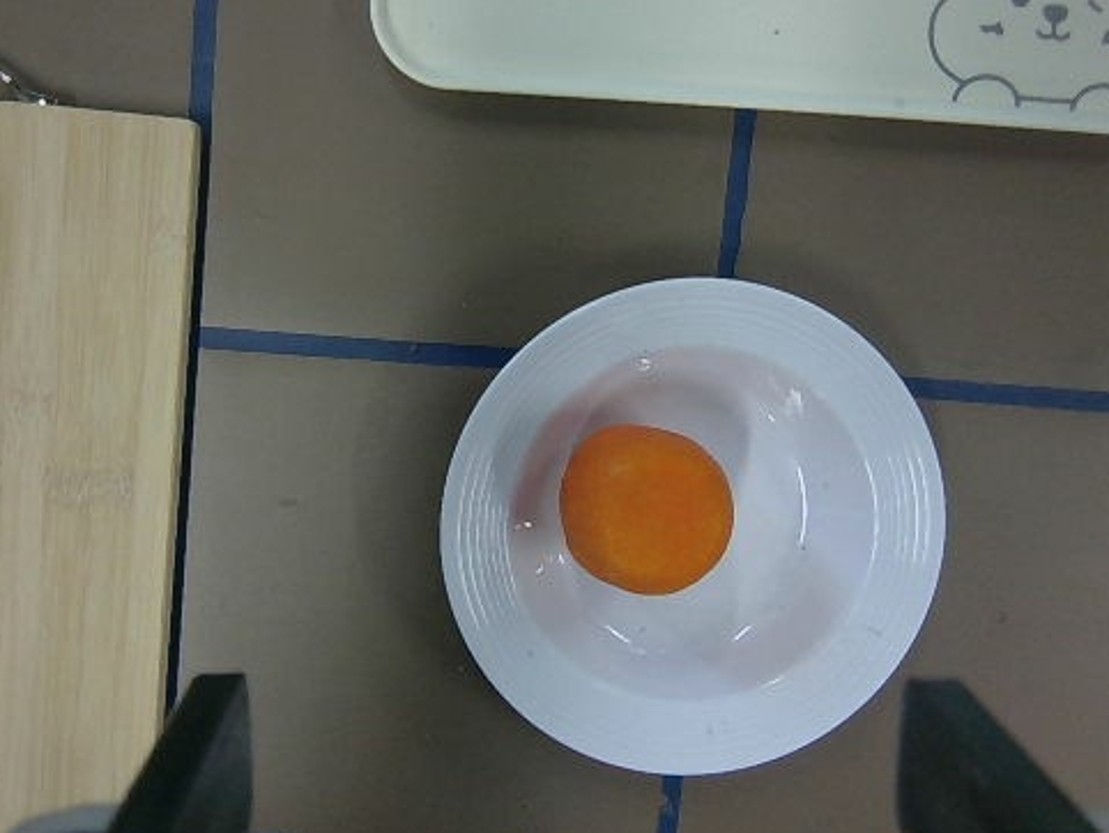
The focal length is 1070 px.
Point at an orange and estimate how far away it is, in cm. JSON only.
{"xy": [643, 495], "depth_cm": 43.1}
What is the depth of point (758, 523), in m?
0.498
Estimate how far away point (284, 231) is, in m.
0.475
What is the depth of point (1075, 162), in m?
0.492
